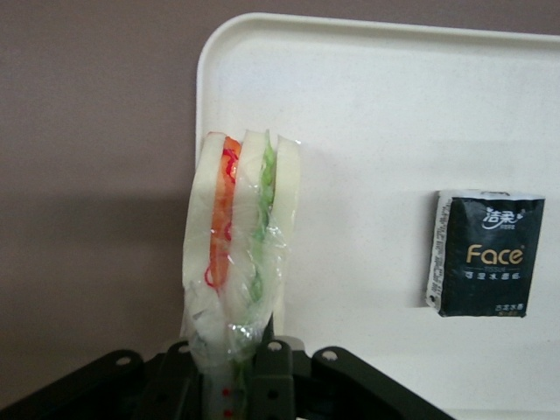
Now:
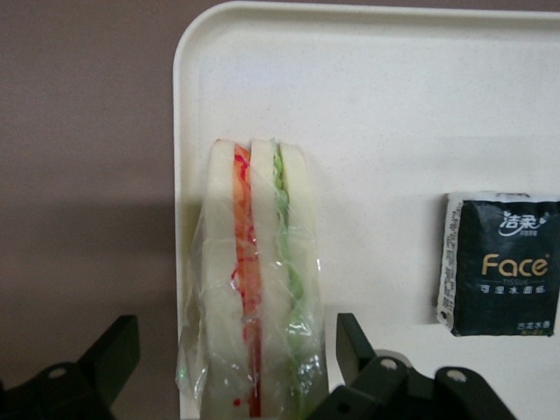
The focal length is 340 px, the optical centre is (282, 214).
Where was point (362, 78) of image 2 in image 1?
[366, 85]
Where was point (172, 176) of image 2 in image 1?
[191, 169]
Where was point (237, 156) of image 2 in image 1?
moved
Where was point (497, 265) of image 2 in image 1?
[480, 254]
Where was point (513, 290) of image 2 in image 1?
[492, 276]
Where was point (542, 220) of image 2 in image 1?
[519, 216]
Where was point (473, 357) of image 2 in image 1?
[458, 336]
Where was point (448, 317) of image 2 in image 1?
[436, 300]
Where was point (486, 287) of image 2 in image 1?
[470, 273]
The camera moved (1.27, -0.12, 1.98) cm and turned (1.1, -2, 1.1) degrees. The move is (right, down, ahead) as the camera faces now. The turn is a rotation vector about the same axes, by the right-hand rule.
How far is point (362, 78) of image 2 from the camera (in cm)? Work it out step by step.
In image 1: (366, 85)
Lens distortion: small
Corrected for the turn = (366, 85) rotated by (-1.1, 2, -1.1) degrees = (376, 90)
Disparity in x = 376 - 362 = 14 px
Pixels from centre = 376 - 282 = 94 px
Depth = (focal length * move right - pixels from centre * move ahead) / disparity = (340 * 1.27 - 94 * 1.98) / 14 = (431.8 - 186.12) / 14 = 245.68 / 14 = 17.5 cm
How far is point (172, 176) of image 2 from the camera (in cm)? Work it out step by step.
In image 1: (191, 169)
Lens distortion: small
Corrected for the turn = (191, 169) rotated by (-1.1, 2, -1.1) degrees = (203, 178)
Disparity in x = 203 - 172 = 31 px
Pixels from centre = 203 - 282 = -79 px
Depth = (focal length * move right - pixels from centre * move ahead) / disparity = (340 * 1.27 - (-79) * 1.98) / 31 = (431.8 - (-156.42)) / 31 = 588.22 / 31 = 19.0 cm
